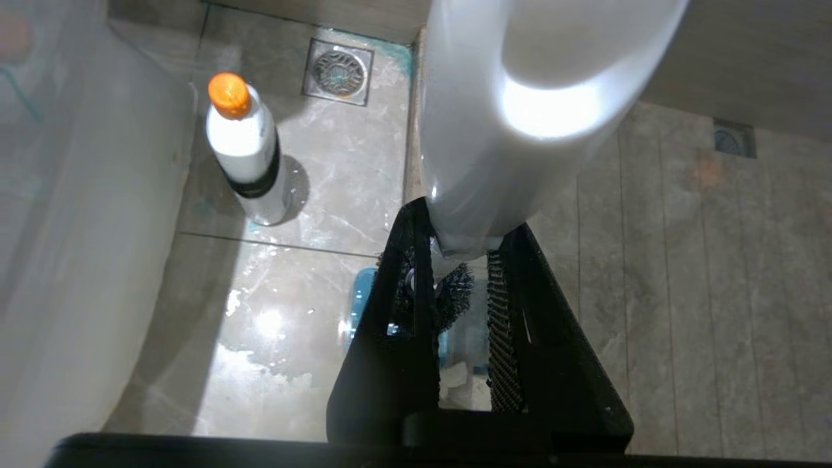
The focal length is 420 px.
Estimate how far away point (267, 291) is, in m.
0.58
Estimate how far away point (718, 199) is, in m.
0.75
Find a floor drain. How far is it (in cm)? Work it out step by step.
Pixel: (337, 71)
Opposite edges: (306, 66), (369, 78)
Size in the image = √((369 - 306)² + (78 - 66)²) = 64 px
True size ≈ 10.1 cm
Depth = focal length · true size / size in the image = 420 · 10.1 / 64 = 66.3 cm
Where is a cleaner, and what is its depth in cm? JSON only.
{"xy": [247, 149], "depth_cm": 38.3}
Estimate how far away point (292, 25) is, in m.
0.67
